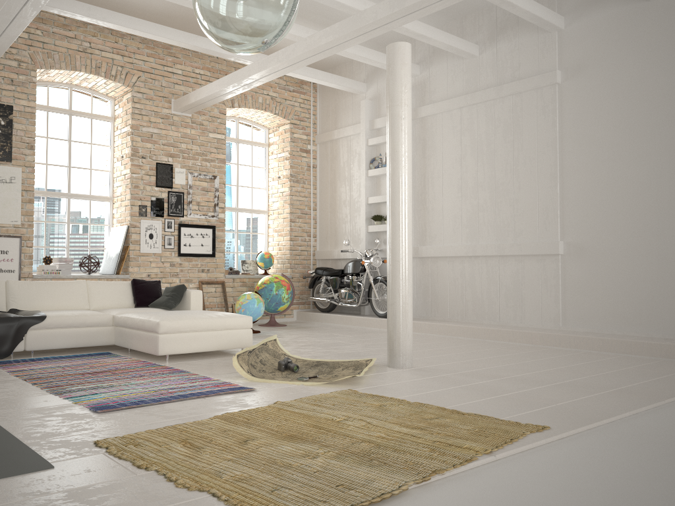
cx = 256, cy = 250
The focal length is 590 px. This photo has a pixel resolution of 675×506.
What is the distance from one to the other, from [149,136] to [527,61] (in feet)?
18.3

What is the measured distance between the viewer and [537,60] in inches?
313

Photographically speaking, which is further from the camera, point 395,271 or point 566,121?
point 566,121

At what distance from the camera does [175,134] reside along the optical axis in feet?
31.3

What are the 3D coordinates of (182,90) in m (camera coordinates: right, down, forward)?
(-1.21, -2.61, 9.63)

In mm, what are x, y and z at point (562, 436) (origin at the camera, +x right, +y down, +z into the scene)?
(1704, 1039, 3271)

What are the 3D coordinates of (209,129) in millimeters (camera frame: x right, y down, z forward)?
(-797, -2035, 9918)

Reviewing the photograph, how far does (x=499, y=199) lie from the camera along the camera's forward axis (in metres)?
8.32

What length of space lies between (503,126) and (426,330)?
311cm

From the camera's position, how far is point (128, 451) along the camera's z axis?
2.89 metres

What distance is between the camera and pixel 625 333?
22.8 ft

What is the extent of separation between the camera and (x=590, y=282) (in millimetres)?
7331

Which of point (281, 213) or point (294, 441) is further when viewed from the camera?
point (281, 213)

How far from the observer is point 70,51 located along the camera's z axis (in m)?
8.52

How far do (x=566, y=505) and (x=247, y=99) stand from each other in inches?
354

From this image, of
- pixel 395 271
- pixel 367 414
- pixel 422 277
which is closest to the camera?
pixel 367 414

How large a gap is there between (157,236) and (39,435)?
621 centimetres

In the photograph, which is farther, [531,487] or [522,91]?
[522,91]

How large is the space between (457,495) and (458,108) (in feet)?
24.7

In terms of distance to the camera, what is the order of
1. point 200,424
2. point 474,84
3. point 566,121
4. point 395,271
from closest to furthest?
1. point 200,424
2. point 395,271
3. point 566,121
4. point 474,84

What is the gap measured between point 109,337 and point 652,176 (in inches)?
256

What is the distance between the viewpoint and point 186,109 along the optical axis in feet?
30.9

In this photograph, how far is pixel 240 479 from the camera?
2519 mm
